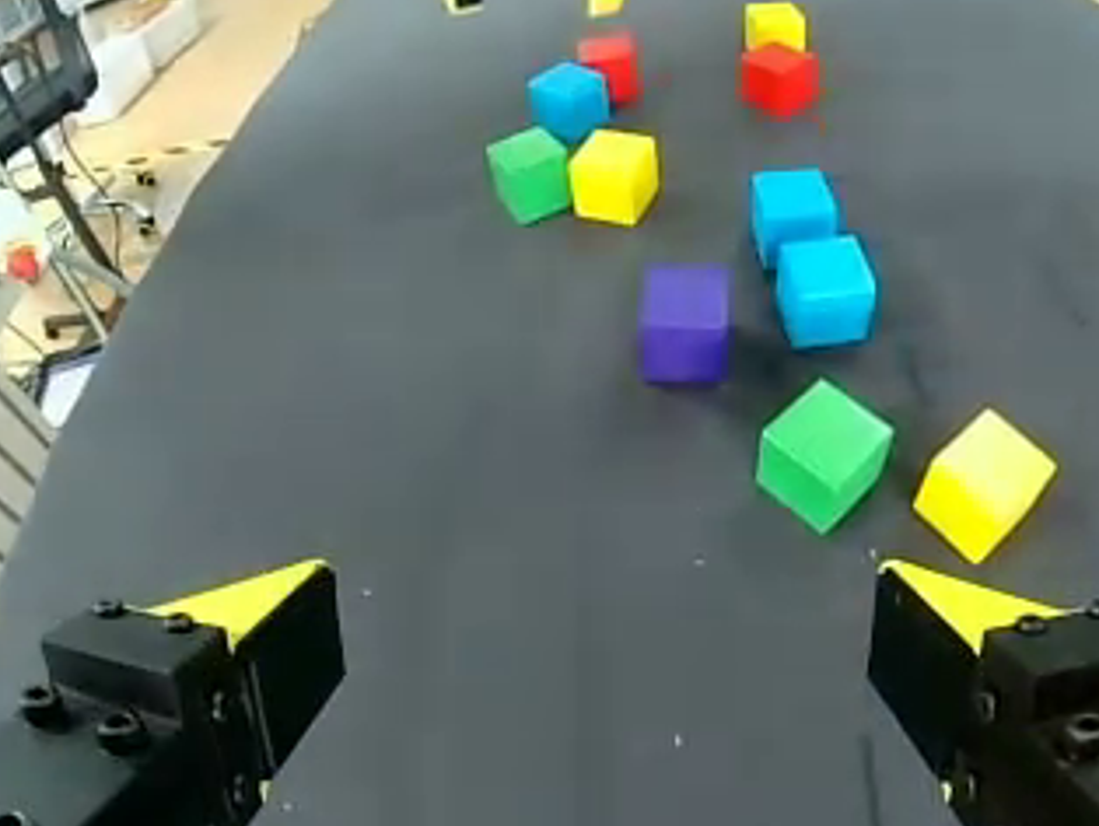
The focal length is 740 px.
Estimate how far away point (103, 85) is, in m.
2.233
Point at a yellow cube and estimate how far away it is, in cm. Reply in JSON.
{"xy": [985, 481], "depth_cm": 19.6}
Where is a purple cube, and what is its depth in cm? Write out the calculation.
Position in the image: (684, 302)
Opposite edges: (684, 267), (684, 383)
Size in the image = 383 - 267 = 116 px
Physical size: about 4.2 cm
Depth = focal length * physical size / size in the image = 740 * 4.2 / 116 = 26.8 cm
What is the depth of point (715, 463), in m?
0.246
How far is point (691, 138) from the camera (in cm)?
38.5
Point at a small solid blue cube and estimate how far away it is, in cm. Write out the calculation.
Position in the image: (824, 288)
Opposite edges: (819, 239), (835, 346)
Size in the image = sqrt((835 - 819)^2 + (346 - 239)^2) = 108 px
Physical size: about 4.1 cm
Depth = focal length * physical size / size in the image = 740 * 4.1 / 108 = 28.1 cm
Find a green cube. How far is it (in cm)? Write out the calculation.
Position in the image: (824, 453)
Opposite edges: (782, 503), (859, 408)
Size in the image = sqrt((859 - 782)^2 + (503 - 408)^2) = 122 px
Physical size: about 3.8 cm
Depth = focal length * physical size / size in the image = 740 * 3.8 / 122 = 23.0 cm
